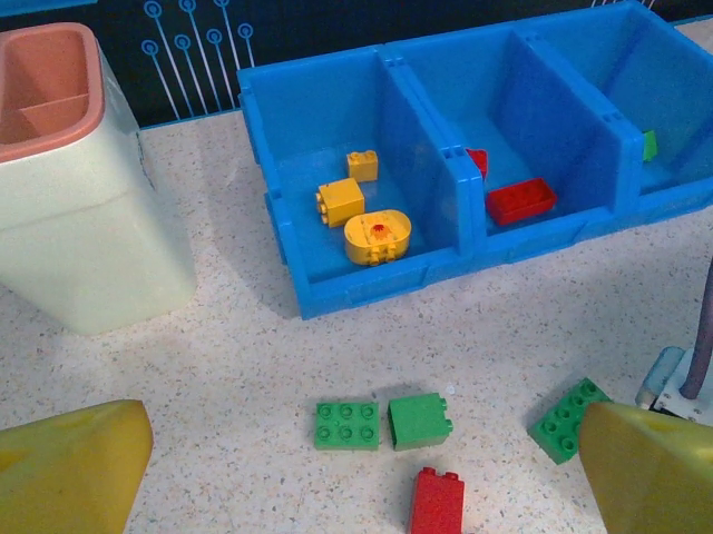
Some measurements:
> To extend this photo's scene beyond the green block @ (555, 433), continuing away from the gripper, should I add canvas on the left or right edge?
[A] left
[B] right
[B] right
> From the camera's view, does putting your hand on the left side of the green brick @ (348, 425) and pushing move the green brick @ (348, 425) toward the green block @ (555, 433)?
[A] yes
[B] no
[A] yes
